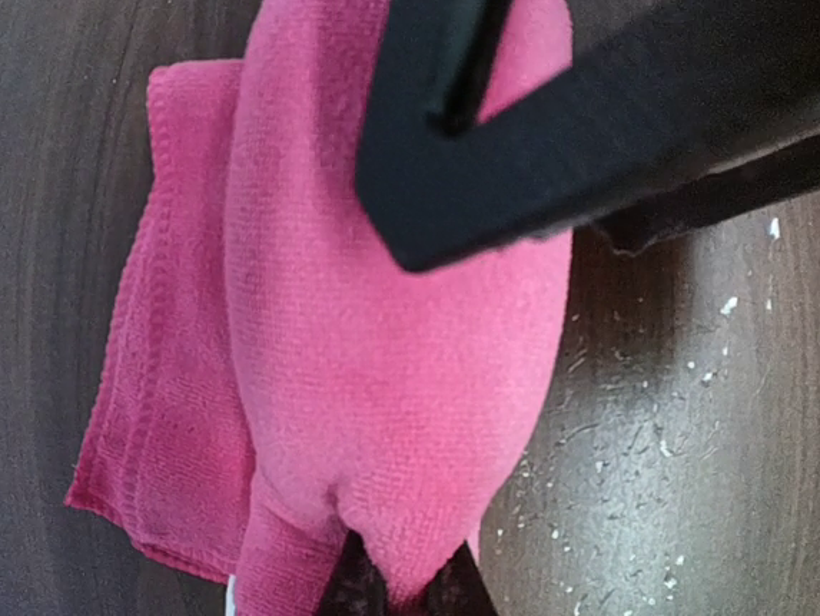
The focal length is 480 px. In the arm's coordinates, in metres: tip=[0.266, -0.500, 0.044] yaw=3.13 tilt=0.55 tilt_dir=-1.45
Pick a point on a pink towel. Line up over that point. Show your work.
Pink towel: pixel (301, 390)
Spot straight below the gripper: (406, 536)
Error right in the picture ≈ -0.013 m
Error up in the picture ≈ 0.035 m
Picture right, in the arm's axes = (cos(yaw), sin(yaw)) = (cos(3.13), sin(3.13)) = (-1.000, 0.012)
Picture up, in the arm's axes = (-sin(yaw), cos(yaw)) = (-0.012, -1.000)
Move = error right * picture right + error up * picture up = -0.013 * (-1.000, 0.012) + 0.035 * (-0.012, -1.000) = (0.013, -0.035) m
Goal = tip + move = (0.266, -0.500) + (0.013, -0.035) = (0.279, -0.535) m
Length of the move = sqrt(0.013^2 + (-0.035)^2) = 0.037 m
Already lined up (within 0.02 m)? 0.037 >= 0.02, so no
